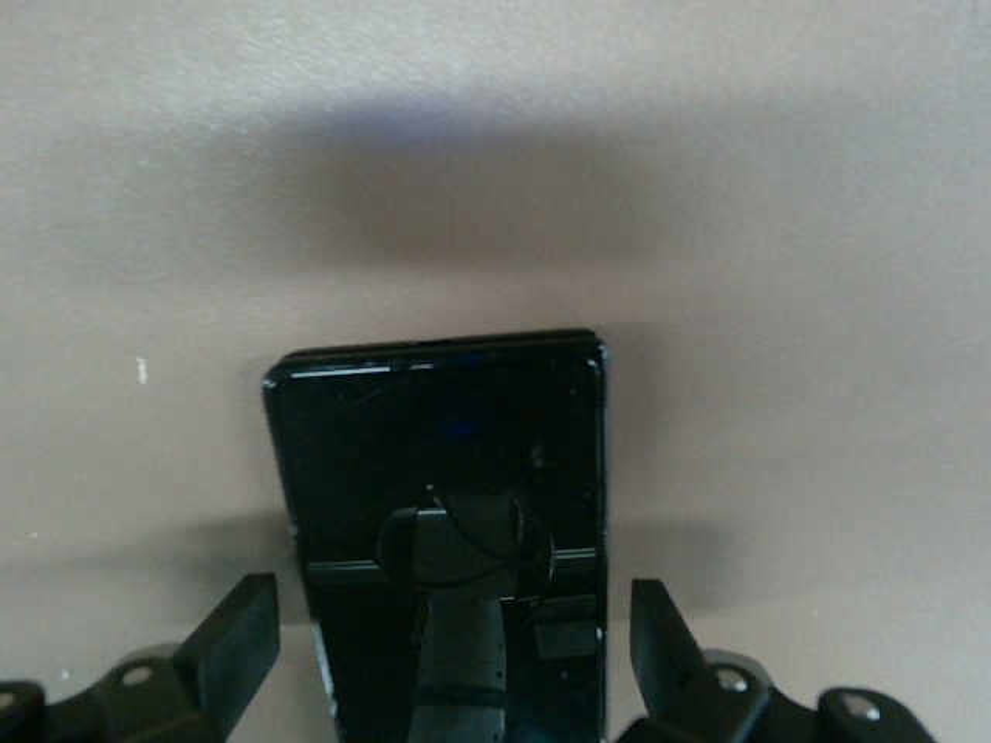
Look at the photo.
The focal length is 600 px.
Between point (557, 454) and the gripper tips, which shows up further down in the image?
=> the gripper tips
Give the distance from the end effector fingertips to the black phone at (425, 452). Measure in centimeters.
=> 5.6
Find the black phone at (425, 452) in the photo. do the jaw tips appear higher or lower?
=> lower
